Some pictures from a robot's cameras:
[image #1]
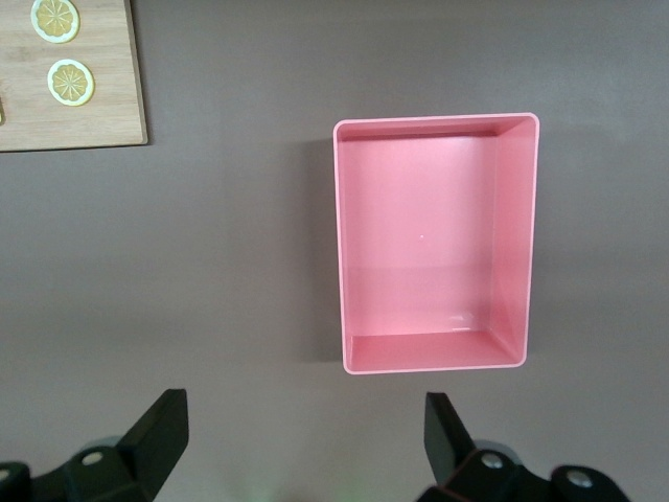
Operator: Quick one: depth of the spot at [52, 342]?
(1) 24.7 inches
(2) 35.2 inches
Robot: 1
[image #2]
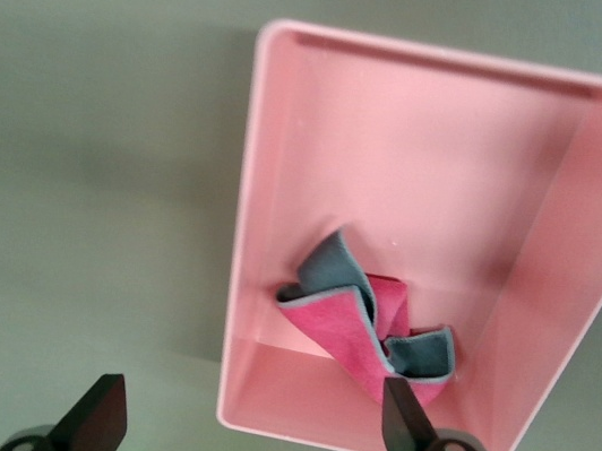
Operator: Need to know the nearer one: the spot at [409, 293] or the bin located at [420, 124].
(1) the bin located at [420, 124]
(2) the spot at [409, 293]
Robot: 1
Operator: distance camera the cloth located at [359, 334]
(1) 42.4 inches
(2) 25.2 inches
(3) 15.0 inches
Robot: 3
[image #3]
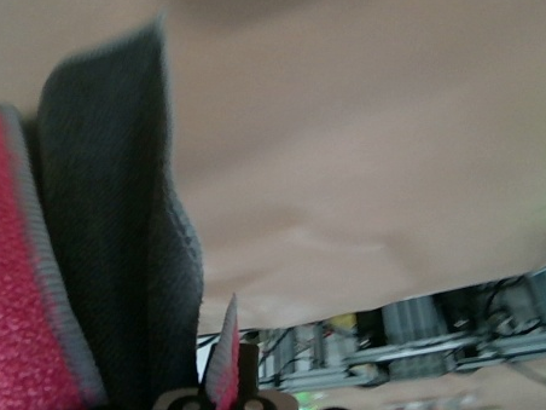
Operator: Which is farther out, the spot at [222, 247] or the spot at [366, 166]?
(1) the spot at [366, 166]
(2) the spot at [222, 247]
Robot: 2
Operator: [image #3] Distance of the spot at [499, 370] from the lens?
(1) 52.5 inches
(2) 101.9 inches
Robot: 1
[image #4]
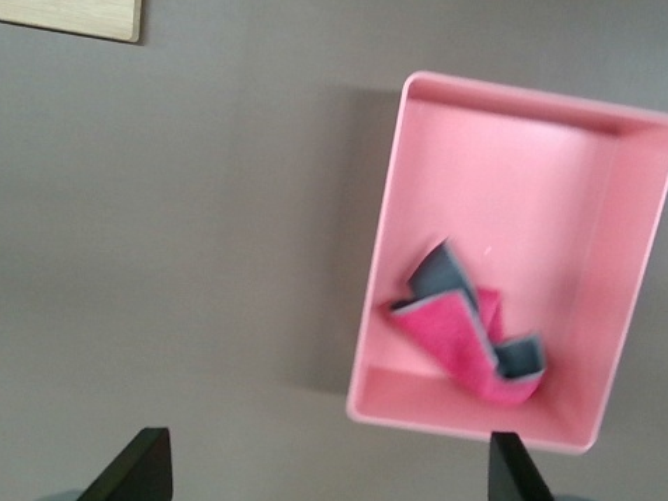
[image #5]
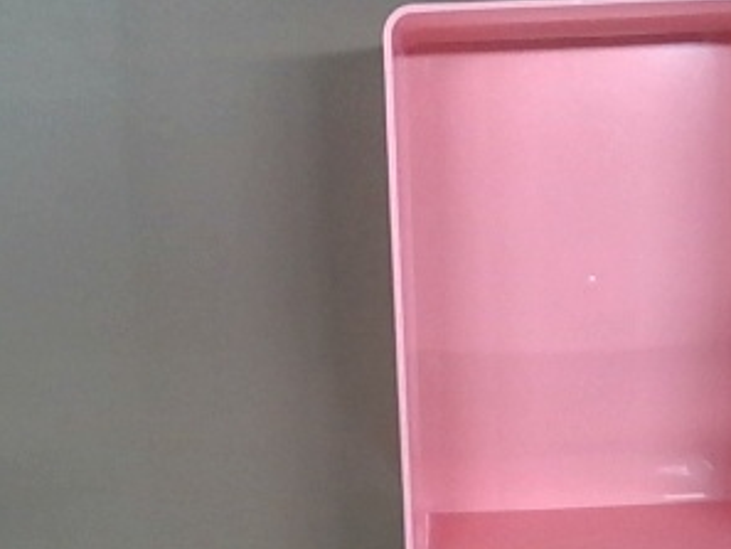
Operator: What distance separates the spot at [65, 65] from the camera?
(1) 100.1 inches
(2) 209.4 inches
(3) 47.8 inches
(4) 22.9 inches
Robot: 4
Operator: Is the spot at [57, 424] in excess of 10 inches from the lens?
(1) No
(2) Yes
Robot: 2
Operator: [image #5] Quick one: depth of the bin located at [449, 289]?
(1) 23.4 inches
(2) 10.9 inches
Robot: 1
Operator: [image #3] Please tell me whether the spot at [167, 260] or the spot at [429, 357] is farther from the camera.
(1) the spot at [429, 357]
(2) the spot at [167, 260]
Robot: 1
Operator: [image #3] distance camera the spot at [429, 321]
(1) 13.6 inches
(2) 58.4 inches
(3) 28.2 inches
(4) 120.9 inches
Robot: 2
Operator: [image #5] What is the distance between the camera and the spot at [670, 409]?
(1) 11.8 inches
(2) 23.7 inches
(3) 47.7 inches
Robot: 2
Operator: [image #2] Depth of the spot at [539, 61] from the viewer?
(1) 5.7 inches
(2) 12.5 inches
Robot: 2
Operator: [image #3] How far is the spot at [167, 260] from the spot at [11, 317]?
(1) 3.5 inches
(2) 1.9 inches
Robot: 2
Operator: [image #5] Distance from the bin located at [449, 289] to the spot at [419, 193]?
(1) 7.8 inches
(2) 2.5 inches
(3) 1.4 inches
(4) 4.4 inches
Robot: 2
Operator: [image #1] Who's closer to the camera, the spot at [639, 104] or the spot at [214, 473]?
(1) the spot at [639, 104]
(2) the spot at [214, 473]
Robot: 1
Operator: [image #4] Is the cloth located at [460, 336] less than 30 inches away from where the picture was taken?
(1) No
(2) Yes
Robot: 2
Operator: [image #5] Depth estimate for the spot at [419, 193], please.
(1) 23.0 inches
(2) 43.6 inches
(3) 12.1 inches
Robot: 1
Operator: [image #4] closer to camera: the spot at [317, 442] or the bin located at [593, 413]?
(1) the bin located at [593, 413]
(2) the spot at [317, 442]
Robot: 1
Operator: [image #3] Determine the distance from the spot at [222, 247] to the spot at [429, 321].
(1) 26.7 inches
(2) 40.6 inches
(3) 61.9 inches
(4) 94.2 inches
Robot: 2
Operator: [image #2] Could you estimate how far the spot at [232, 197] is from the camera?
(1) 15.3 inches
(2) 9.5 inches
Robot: 1
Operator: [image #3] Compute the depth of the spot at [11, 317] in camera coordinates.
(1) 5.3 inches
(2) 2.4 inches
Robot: 1
